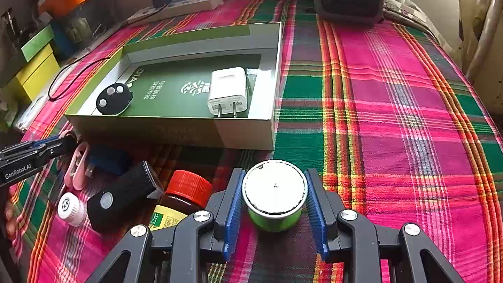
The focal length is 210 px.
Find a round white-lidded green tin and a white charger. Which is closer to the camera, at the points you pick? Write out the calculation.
Round white-lidded green tin: pixel (274, 186), depth ≈ 10.4 cm
White charger: pixel (228, 84), depth ≈ 17.9 cm
Comparison: 10.4 < 17.9
Closer: round white-lidded green tin
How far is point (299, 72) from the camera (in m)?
0.220
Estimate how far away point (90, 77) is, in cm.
27.8
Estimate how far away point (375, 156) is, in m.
0.146
